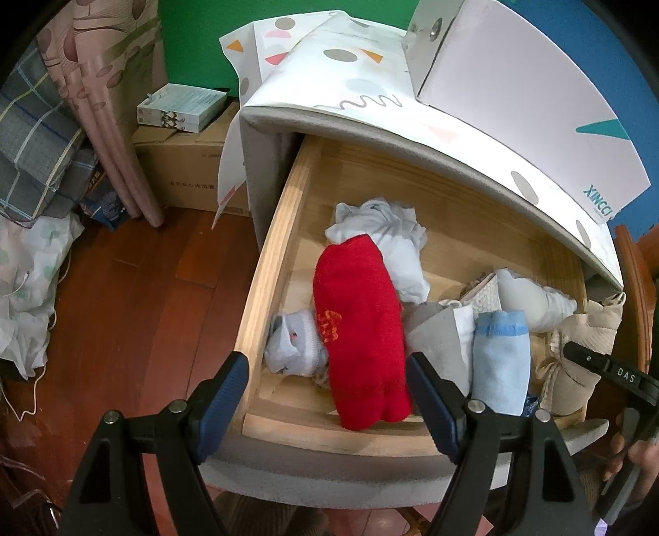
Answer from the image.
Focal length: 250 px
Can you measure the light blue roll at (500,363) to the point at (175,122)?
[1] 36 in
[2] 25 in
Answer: [2]
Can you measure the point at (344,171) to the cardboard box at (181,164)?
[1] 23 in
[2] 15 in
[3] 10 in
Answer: [2]
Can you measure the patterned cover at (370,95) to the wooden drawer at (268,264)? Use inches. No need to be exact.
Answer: 5 in.
